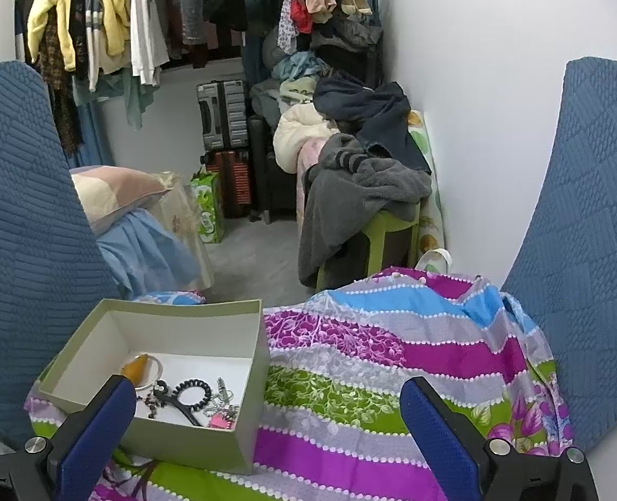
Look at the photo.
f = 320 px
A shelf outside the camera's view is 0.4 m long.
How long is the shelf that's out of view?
0.4 m
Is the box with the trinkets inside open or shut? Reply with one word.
Open
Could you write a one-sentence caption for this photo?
A box of small accessories sits on a colourful striped fabric in a room with hanging clothes, suitcases and a heap of garments.
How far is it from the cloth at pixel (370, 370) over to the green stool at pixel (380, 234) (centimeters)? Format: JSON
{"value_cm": 51}
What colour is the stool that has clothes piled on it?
Yellow-green
